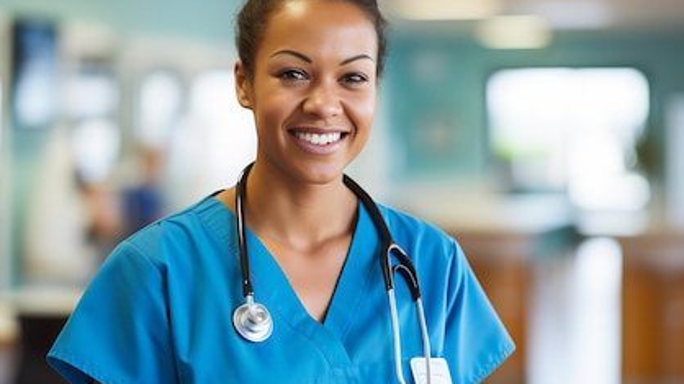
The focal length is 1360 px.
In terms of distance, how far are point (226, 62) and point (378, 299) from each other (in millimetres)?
8466

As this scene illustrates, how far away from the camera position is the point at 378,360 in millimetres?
1691

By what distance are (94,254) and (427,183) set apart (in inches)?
378

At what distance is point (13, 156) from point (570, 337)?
4689mm

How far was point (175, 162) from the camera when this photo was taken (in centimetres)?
929

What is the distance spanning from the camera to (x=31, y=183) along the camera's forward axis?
725 centimetres

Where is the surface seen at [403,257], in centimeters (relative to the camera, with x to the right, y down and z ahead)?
(8, 8, 177)

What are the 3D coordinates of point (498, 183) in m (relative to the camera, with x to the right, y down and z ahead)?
(1.85, -0.10, 16.17)

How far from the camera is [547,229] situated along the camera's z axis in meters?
13.8

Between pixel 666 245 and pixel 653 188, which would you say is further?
pixel 653 188

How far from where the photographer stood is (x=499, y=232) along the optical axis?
8.29 meters

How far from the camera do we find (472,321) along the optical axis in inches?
72.3

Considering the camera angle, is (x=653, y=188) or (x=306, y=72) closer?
(x=306, y=72)

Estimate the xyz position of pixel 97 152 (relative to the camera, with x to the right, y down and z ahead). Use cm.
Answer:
(-144, -23, 800)

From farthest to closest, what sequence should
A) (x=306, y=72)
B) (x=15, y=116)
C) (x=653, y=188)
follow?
(x=653, y=188)
(x=15, y=116)
(x=306, y=72)

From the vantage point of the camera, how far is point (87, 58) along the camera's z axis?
783 centimetres

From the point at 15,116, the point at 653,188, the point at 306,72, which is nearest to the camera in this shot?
the point at 306,72

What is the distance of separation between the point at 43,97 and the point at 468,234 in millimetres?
2727

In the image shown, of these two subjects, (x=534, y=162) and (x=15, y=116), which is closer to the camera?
(x=15, y=116)

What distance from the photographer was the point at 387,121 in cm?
1599

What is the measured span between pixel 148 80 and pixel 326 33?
23.7 ft

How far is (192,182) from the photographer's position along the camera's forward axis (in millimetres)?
9563

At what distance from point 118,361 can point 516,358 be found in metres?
6.74
